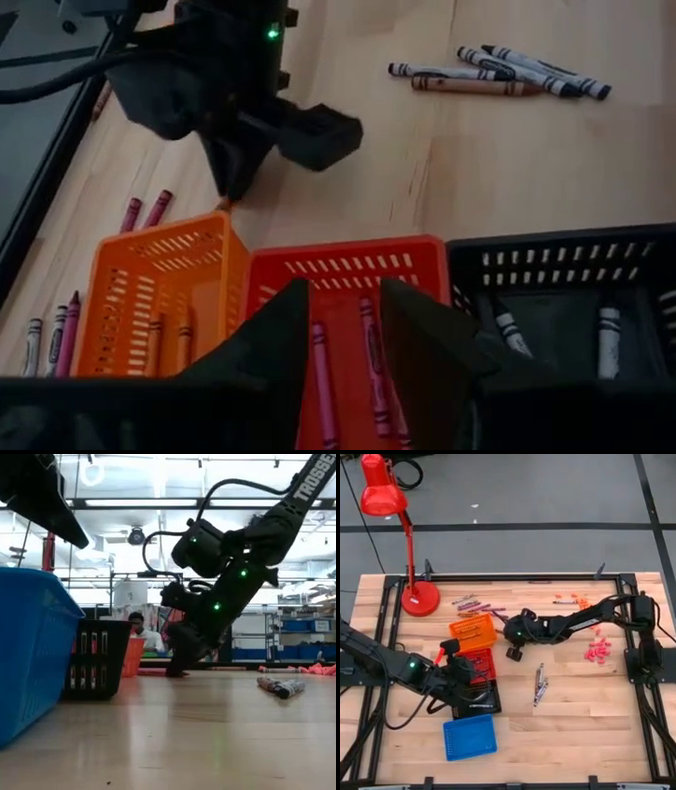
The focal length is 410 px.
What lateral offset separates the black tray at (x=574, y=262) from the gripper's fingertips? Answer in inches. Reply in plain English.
The side offset from the fingertips to the black tray at (x=574, y=262) works out to 5 inches to the right.

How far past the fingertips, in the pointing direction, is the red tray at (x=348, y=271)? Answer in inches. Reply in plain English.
The along-axis distance from the fingertips to the red tray at (x=348, y=271) works out to 5 inches.

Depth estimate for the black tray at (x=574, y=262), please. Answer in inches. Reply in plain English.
The photo places the black tray at (x=574, y=262) at a depth of 8 inches.

